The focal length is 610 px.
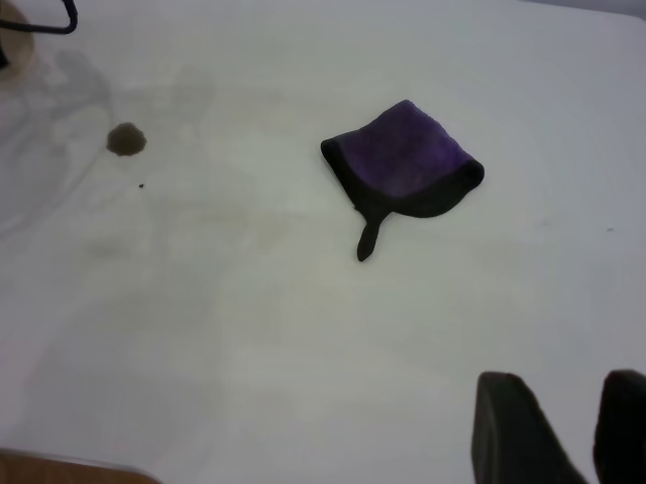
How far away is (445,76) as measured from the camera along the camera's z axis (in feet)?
2.151

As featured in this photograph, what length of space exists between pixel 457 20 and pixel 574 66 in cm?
13.8

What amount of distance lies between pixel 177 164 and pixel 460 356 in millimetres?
310

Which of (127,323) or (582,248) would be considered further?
(582,248)

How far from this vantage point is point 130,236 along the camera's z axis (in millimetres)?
539

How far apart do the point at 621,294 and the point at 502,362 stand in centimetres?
12.8

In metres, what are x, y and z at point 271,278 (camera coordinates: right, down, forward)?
(-0.040, 0.027, 0.522)

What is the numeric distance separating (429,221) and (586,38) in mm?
319

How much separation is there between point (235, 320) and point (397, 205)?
178 mm

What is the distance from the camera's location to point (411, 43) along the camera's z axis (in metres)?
0.679

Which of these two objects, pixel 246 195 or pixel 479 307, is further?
pixel 246 195

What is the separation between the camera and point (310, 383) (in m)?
0.477

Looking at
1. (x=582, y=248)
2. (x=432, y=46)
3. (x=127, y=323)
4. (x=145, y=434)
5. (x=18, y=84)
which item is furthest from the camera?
(x=432, y=46)

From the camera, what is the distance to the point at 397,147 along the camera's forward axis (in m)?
0.585

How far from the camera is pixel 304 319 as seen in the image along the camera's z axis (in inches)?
19.86

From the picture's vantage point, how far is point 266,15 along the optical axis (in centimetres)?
69.3

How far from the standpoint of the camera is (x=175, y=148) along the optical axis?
59.1 cm

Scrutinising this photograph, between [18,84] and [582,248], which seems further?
[18,84]

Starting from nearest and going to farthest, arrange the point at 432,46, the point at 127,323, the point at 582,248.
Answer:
the point at 127,323 < the point at 582,248 < the point at 432,46

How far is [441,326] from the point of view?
19.94 inches

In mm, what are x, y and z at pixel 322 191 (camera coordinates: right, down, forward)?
(5, -53, 572)

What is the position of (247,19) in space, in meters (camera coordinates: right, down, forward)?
(-0.078, -0.254, 0.689)

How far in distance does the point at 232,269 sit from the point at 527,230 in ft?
0.876
